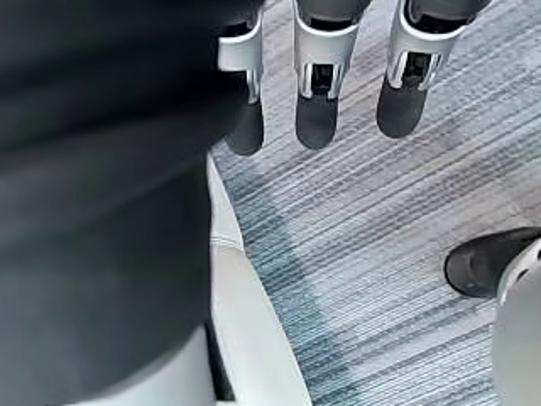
- viewer distance to point <16, 131>: 5 cm
- measured depth of point <298, 159>: 63 cm
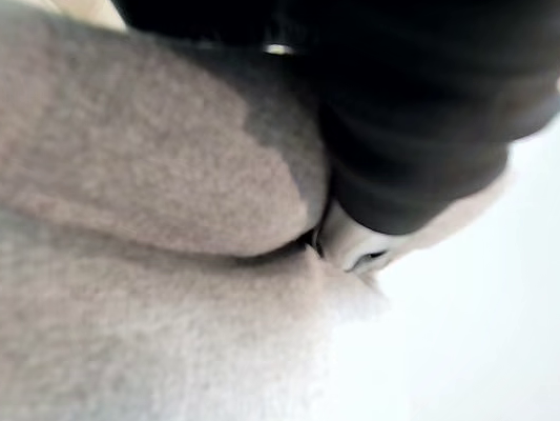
- viewer distance to the grey cushion located at <123, 304>: 6 cm
- measured depth of point <212, 349>: 7 cm
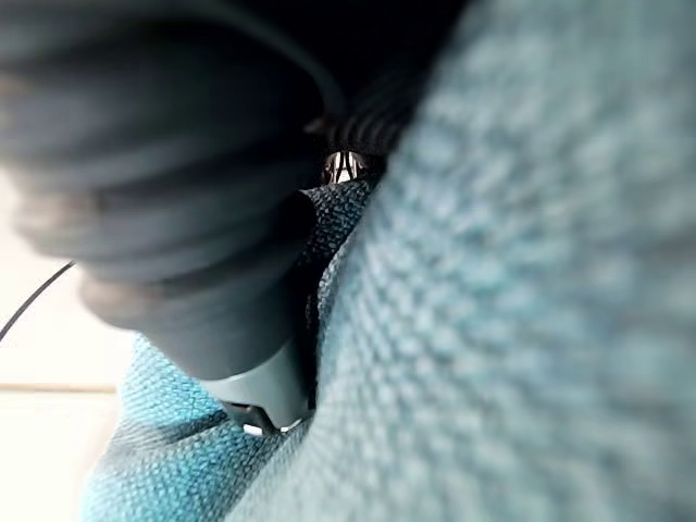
- viewer distance to point <139, 193>: 5 cm
- measured depth of point <119, 36>: 3 cm
